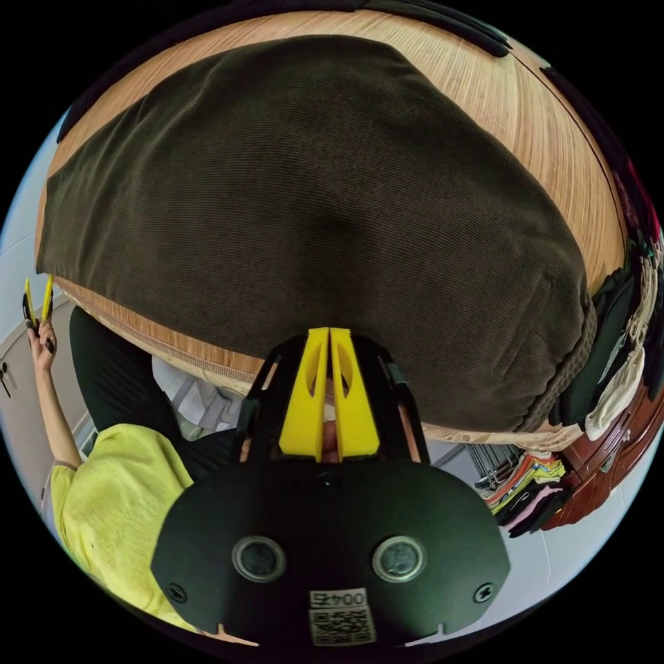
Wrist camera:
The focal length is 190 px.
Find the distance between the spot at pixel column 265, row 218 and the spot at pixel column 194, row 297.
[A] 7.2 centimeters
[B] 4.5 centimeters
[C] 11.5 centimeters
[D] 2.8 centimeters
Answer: C
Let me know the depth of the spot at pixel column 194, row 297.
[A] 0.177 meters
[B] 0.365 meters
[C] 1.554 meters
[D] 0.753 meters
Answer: A
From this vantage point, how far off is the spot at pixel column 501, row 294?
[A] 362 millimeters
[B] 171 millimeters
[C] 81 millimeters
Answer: B
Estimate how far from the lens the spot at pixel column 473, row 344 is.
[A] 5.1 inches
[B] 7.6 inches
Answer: B
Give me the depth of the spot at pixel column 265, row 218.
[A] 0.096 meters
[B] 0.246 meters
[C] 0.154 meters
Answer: C
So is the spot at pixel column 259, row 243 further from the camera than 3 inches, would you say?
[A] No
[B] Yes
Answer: B
